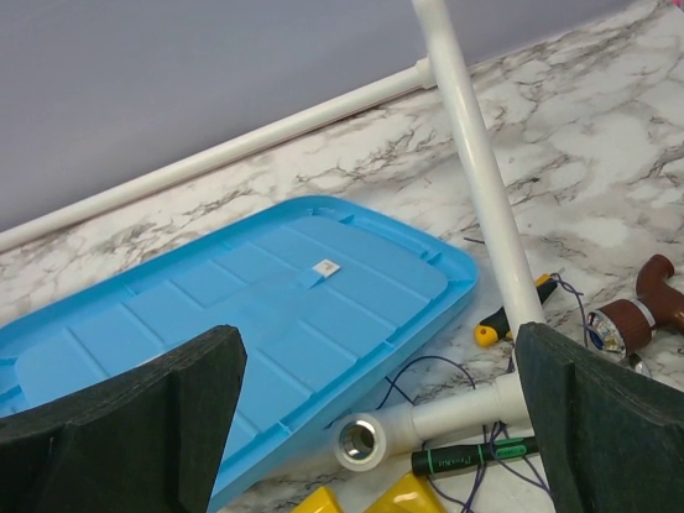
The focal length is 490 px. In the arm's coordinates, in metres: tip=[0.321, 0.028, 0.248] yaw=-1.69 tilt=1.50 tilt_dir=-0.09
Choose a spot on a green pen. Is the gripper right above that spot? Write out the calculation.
Green pen: pixel (429, 461)
Spot straight below the gripper: (504, 490)
Offset right in the image ≈ -0.047 m
Offset up in the image ≈ 0.019 m
Image right, in the arm's axes = (cos(yaw), sin(yaw)) = (cos(-1.69), sin(-1.69)) = (-0.119, -0.993)
Image up, in the arm's axes = (-sin(yaw), cos(yaw)) = (0.993, -0.119)
Move = offset right * image right + offset up * image up = -0.047 * (-0.119, -0.993) + 0.019 * (0.993, -0.119) = (0.024, 0.044) m
Goal = tip + move = (0.321, 0.028) + (0.024, 0.044) = (0.345, 0.072) m
Distance to move = sqrt(0.024^2 + 0.044^2) = 0.050 m
Lined up (within 0.02 m)? 0.050 >= 0.02, so no
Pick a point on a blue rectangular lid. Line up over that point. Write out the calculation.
Blue rectangular lid: pixel (334, 291)
Spot straight below the gripper: (504, 490)
Offset right in the image ≈ -0.108 m
Offset up in the image ≈ 0.148 m
Image right, in the arm's axes = (cos(yaw), sin(yaw)) = (cos(-1.69), sin(-1.69)) = (-0.119, -0.993)
Image up, in the arm's axes = (-sin(yaw), cos(yaw)) = (0.993, -0.119)
Move = offset right * image right + offset up * image up = -0.108 * (-0.119, -0.993) + 0.148 * (0.993, -0.119) = (0.160, 0.090) m
Goal = tip + move = (0.321, 0.028) + (0.160, 0.090) = (0.481, 0.118) m
Distance to move = sqrt(0.160^2 + 0.090^2) = 0.184 m
Already lined up (within 0.02 m)? 0.184 >= 0.02, so no
